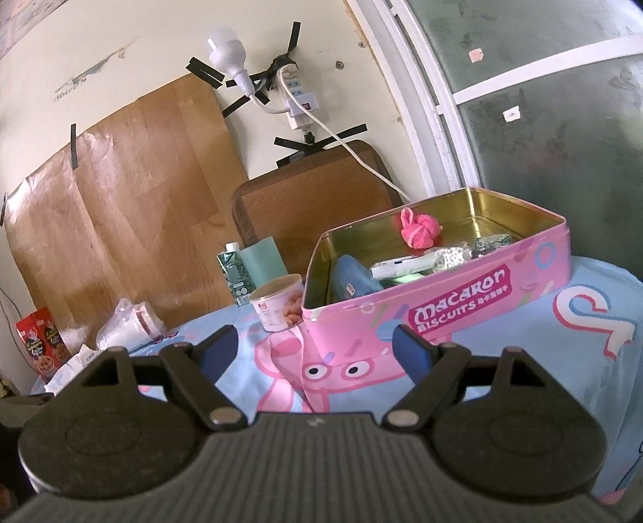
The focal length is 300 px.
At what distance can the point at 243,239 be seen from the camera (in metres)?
0.642

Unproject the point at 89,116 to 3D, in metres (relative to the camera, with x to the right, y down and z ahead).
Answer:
(-0.565, -0.353, 0.527)

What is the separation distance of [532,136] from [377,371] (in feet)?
1.322

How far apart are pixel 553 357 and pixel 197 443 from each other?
247 millimetres

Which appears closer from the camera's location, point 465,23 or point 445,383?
point 445,383

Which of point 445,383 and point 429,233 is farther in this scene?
point 429,233

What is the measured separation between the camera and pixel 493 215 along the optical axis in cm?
43.2

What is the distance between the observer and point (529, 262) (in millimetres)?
229

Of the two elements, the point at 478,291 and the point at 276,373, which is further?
the point at 276,373

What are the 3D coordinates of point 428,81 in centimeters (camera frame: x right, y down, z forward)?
(25.8, -39.8, 55.9)

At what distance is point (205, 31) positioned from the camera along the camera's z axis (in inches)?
21.35

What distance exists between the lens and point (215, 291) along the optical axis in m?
0.663

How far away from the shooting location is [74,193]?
0.553 metres

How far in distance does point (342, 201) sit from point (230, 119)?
12.41 inches

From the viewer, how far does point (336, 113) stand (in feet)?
2.099

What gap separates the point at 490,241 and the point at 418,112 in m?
0.426

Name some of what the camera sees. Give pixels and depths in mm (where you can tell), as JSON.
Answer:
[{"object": "blue pouch", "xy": [354, 280], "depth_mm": 352}, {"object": "pink fluffy toy", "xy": [418, 231], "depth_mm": 458}, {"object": "red snack packet", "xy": [40, 342]}]

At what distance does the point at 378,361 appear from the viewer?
26.8cm
